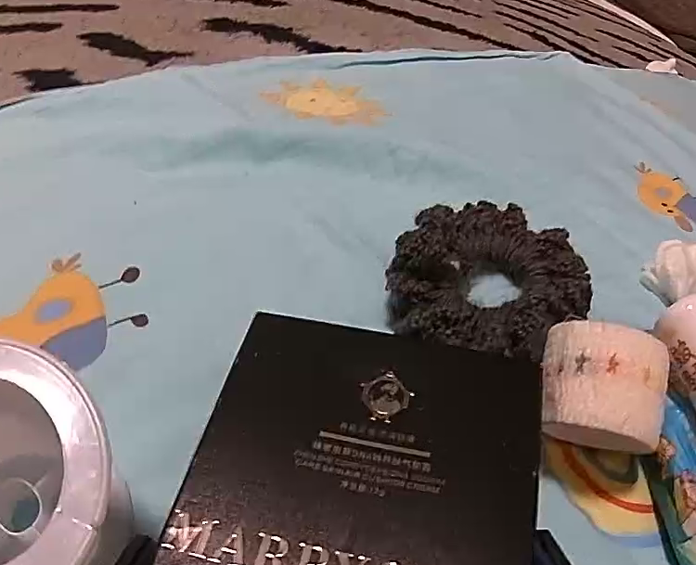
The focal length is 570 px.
How far from the camera would you say pixel (612, 185) is? No need to be exact.
approx. 0.26 metres
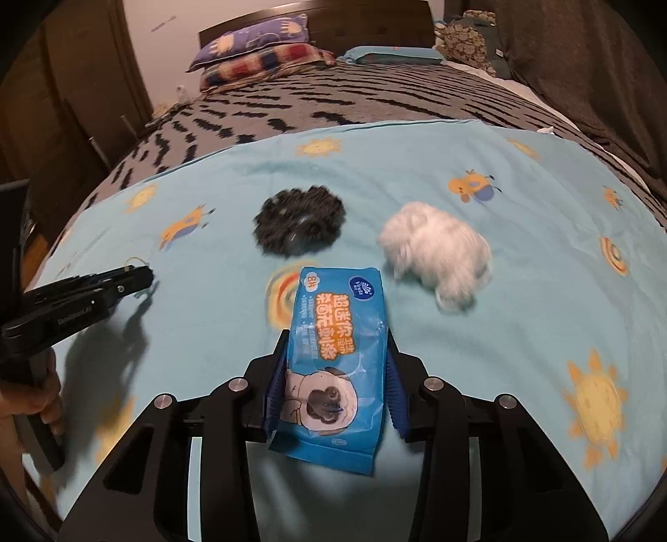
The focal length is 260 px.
How far from the camera would you say pixel (475, 302) is? No need to be exact.
approx. 0.13 metres
